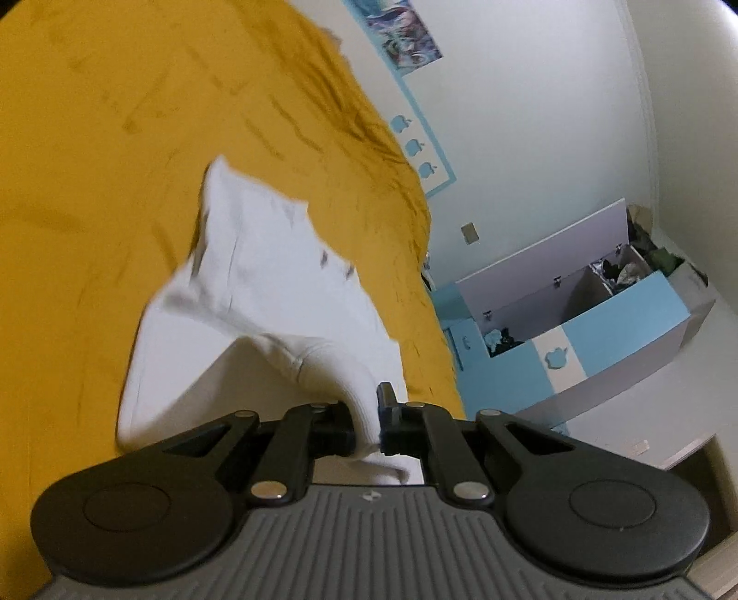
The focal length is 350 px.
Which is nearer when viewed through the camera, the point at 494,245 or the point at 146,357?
the point at 146,357

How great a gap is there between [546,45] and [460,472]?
238.3 centimetres

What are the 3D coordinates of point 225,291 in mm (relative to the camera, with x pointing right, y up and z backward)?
(-127, 14, -276)

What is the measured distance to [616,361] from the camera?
1580 millimetres

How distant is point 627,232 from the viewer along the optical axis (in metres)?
1.905

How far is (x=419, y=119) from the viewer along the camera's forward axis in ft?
5.803

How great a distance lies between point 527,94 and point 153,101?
214.2cm

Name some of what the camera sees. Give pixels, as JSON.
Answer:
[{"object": "mustard-yellow bed cover", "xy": [92, 162]}]

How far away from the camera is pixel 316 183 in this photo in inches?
29.10

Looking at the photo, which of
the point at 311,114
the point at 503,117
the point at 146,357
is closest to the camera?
the point at 146,357

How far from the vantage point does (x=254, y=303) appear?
0.315 metres

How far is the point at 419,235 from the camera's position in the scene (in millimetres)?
1744

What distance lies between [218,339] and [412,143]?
6.242 ft

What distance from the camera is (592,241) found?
1934 millimetres

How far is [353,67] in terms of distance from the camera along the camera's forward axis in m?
1.533

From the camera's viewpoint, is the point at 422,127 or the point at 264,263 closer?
the point at 264,263

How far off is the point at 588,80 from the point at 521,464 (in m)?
2.532

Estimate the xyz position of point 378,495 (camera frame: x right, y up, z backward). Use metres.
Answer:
(0.001, -0.037, -0.062)
